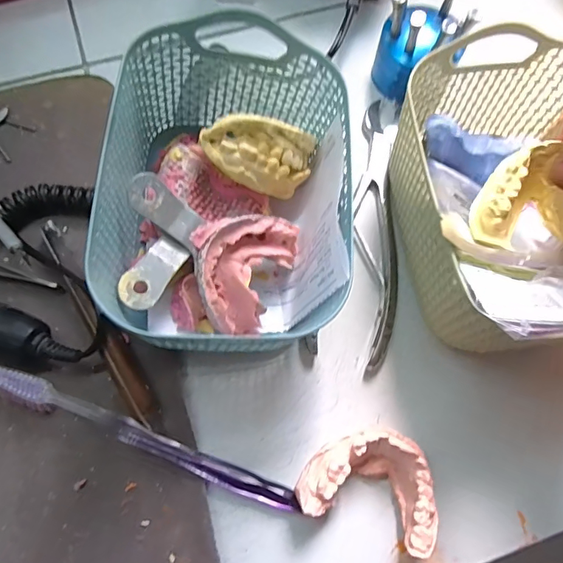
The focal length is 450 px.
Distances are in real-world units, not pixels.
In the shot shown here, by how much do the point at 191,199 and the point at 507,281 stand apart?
0.570 ft

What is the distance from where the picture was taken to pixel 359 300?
0.940 feet

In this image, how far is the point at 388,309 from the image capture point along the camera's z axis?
0.905 ft

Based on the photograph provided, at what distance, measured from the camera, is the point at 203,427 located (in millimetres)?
260

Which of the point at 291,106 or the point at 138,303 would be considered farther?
the point at 291,106

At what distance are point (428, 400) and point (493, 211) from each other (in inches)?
4.53

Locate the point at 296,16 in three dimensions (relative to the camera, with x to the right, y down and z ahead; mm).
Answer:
(12, -219, 367)

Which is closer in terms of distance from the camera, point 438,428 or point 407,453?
point 407,453

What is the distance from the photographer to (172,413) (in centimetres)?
26.0

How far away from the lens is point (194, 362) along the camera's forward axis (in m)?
0.273

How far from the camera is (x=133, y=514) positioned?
244 mm

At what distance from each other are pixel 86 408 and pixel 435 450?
0.657 feet

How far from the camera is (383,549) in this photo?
0.801 ft

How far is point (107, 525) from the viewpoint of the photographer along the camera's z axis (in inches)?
9.53

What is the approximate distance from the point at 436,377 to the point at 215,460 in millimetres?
137

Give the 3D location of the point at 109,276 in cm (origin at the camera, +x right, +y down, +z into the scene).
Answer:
(-8.4, -0.2, 22.0)

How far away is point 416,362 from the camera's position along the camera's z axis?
27.0cm

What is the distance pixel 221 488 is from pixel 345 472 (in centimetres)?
7.0

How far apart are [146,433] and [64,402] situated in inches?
1.91

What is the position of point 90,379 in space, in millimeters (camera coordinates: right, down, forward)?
(-113, 58, 266)

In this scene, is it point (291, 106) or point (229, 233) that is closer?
point (229, 233)
